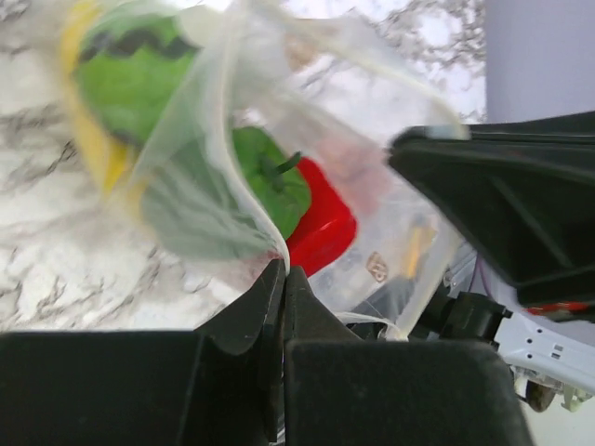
Judging from the image, how far is the point at (x=446, y=291) from the point at (x=337, y=67)? Use m. Leave out the unit. 0.441
Judging from the image, how far is the point at (x=130, y=298) from the point at (x=507, y=85)? Use m. Leave out the unit. 0.678
Judging from the image, how far is the point at (x=94, y=305) from the point at (x=206, y=314)? Use m. Leave out the unit. 0.106
I want to know how far the point at (x=206, y=314) is from the camera. Use m. Leave out the unit. 0.372
